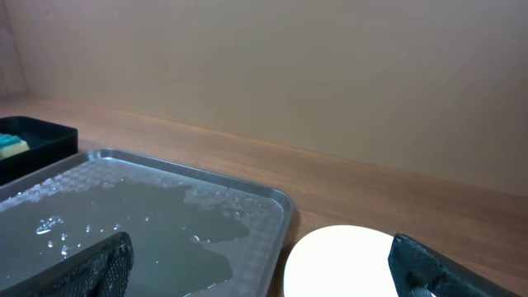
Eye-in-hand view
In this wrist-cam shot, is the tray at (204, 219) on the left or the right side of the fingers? Left
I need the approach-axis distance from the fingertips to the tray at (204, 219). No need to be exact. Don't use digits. Twenty-three centimetres
